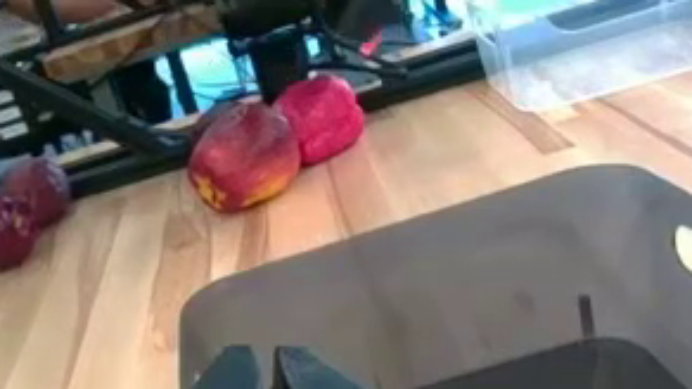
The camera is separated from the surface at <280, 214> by 59 centimeters.
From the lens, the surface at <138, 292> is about 52 centimeters away.
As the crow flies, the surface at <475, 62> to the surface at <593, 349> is 44 centimeters.
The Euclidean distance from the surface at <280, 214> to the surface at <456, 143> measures 15 centimeters.
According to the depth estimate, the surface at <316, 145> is 66 centimeters from the camera.
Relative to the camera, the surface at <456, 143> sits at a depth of 63 centimeters.
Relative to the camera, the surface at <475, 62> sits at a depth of 76 centimeters.
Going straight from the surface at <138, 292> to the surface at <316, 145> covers 21 centimeters.
